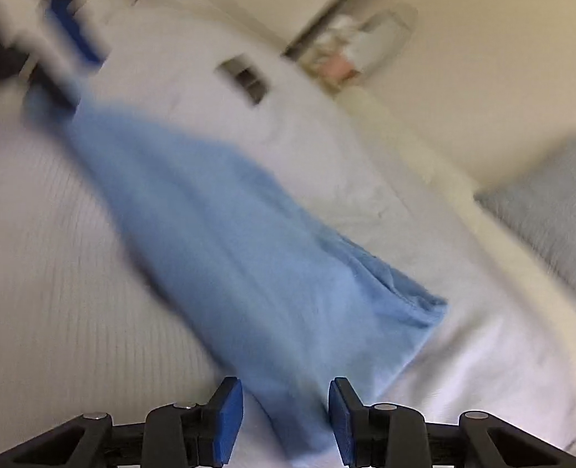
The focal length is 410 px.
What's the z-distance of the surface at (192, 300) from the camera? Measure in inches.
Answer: From where the picture was taken, the surface at (192, 300) is about 7.3 inches away.
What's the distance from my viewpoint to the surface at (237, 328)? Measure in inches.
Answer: Seen from the camera, the surface at (237, 328) lies at a depth of 7.1 inches.
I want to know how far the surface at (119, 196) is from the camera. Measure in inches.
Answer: In this image, the depth of the surface at (119, 196) is roughly 8.3 inches.
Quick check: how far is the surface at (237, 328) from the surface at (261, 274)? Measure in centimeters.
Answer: Measured in 3D, the distance from the surface at (237, 328) to the surface at (261, 274) is 6.6 centimeters.
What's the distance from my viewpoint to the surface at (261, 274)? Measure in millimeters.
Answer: The surface at (261, 274) appears at a camera distance of 244 millimeters.
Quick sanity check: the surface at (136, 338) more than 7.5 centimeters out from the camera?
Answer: yes
